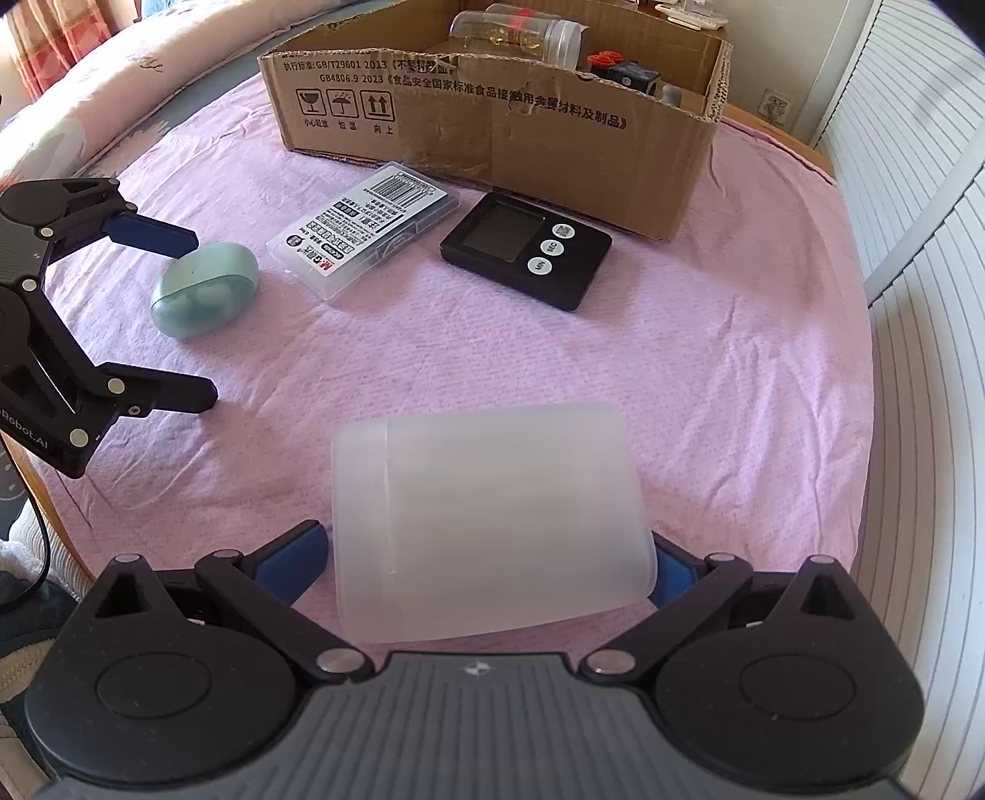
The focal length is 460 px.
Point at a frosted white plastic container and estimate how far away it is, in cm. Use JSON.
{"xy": [487, 524], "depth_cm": 11.0}
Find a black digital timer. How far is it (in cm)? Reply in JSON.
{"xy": [527, 250], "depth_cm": 19.4}
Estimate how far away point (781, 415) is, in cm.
16.7
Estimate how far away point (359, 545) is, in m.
0.108
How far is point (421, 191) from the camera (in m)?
0.208
